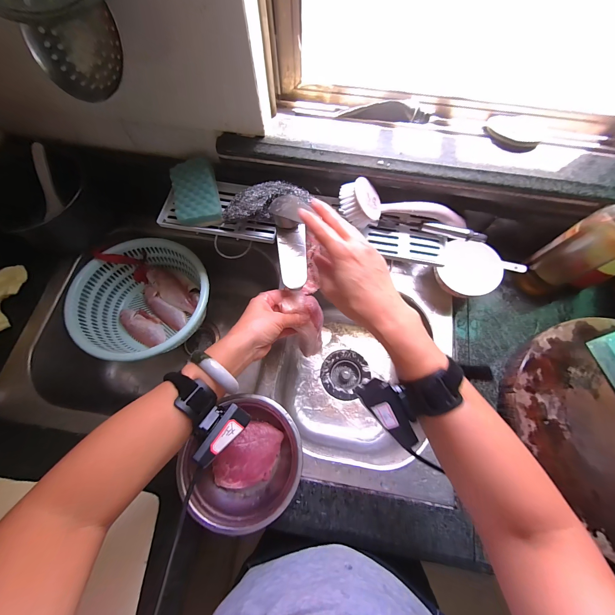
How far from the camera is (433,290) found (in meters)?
0.525

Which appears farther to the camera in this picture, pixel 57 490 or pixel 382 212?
pixel 382 212

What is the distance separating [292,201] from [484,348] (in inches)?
16.09

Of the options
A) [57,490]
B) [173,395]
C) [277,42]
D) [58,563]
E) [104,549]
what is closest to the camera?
[58,563]

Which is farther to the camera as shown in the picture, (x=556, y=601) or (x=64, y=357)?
(x=64, y=357)

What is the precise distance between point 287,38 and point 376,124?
0.180m

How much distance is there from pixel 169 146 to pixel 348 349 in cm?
52.5

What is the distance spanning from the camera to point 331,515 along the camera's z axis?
400mm

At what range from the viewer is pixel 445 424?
248 mm

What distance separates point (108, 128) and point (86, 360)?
0.457 meters

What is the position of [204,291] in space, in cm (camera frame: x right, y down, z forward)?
(-20.0, -3.1, 53.8)

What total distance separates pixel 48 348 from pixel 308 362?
497 mm

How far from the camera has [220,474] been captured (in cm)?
39.0

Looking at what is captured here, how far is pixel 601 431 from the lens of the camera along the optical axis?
405 millimetres

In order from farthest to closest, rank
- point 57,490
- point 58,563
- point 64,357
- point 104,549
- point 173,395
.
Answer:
point 64,357 > point 104,549 > point 173,395 > point 57,490 > point 58,563

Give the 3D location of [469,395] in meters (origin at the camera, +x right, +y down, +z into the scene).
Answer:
(0.145, 0.079, 0.248)

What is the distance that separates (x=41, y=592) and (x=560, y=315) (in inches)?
28.83

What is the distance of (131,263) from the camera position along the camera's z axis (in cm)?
60.2

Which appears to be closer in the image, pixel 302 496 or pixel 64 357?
pixel 302 496

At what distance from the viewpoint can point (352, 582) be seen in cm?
31.1

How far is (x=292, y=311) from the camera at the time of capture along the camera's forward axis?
1.324ft

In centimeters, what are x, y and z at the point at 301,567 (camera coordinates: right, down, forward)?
(-0.8, 33.0, 35.1)

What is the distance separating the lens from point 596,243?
433 mm
